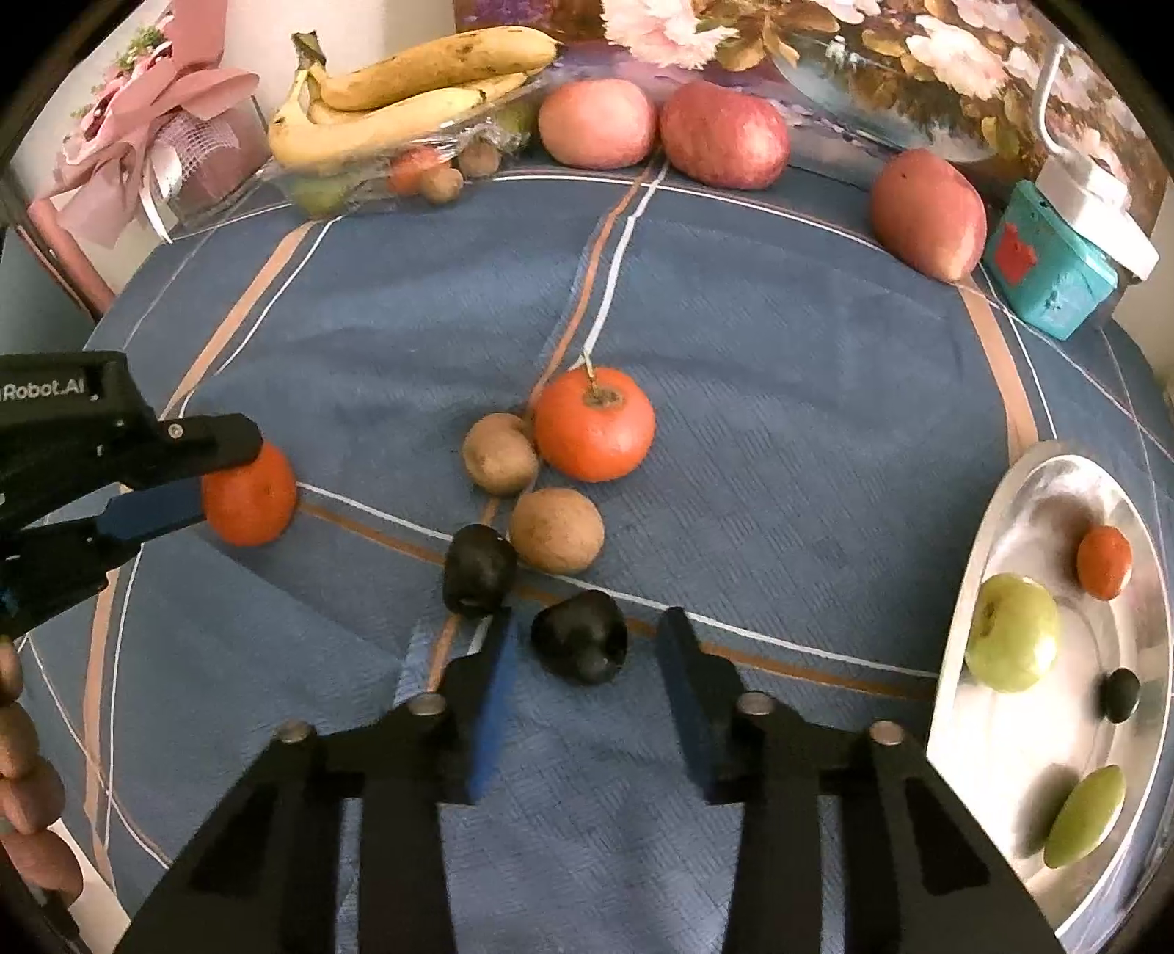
Pushing the orange fruit at (250, 501) from its left side in the image, would it travel toward the edge or the middle of the photo?
the middle
Which side should I shove the orange fruit at (250, 501) from, right or left, so it slides out of the frame across the closer side edge?
right
